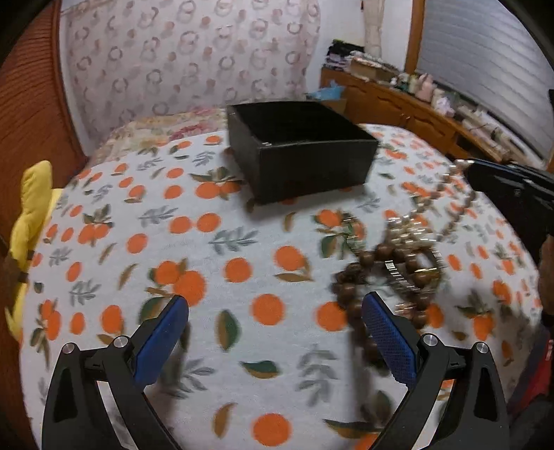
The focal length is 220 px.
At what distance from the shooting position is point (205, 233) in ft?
0.54

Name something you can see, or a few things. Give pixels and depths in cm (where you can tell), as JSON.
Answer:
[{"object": "blurred pearl necklace", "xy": [442, 187]}, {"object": "orange-print blanket", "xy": [205, 241], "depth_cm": 16.0}, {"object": "brown wooden bead string", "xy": [374, 258]}, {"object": "yellow plush toy", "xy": [34, 206]}, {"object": "cluttered wooden dresser", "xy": [398, 105], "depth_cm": 120.1}]

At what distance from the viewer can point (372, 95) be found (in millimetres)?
1382

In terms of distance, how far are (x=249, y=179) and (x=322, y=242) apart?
8.9 centimetres

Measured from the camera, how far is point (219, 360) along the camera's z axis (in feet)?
0.34

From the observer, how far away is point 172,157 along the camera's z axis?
0.25 metres

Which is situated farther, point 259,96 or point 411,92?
point 259,96

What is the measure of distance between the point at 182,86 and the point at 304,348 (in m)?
2.08

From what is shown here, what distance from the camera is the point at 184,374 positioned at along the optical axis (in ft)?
0.31

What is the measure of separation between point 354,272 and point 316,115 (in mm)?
223

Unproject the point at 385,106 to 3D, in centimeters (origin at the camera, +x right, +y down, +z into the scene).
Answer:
(81.8, -90.3, 130.7)

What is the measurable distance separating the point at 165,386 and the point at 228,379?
1.54 inches

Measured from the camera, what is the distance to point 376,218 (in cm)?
19.1

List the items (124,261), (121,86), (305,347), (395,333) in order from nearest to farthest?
(395,333) < (305,347) < (124,261) < (121,86)

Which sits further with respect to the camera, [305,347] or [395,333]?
[305,347]

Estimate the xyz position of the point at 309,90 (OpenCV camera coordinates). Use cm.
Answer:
(34.7, -143.0, 195.3)

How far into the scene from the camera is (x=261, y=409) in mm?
84

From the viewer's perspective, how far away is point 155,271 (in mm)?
138
